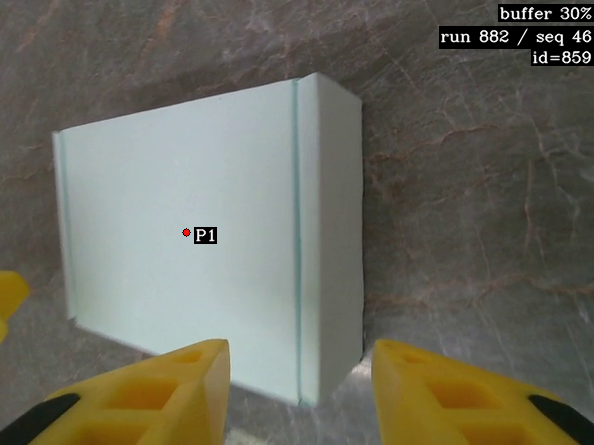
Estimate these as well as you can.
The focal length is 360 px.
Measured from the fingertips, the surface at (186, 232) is 0.069 meters away.
